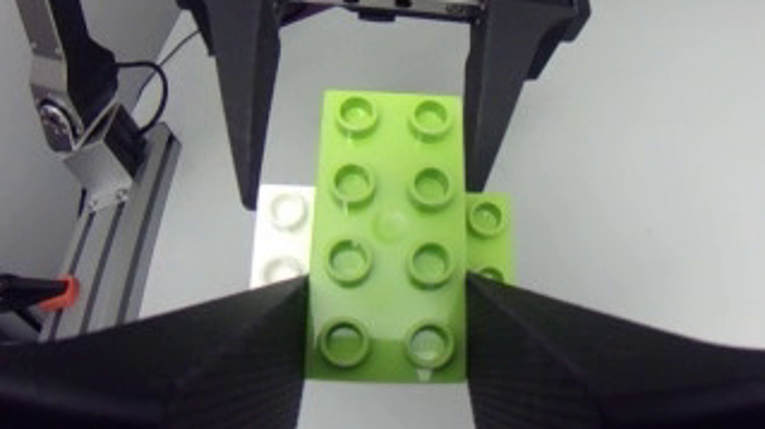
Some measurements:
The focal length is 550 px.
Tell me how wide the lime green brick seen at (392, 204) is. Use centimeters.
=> The width of the lime green brick seen at (392, 204) is 3.3 cm.
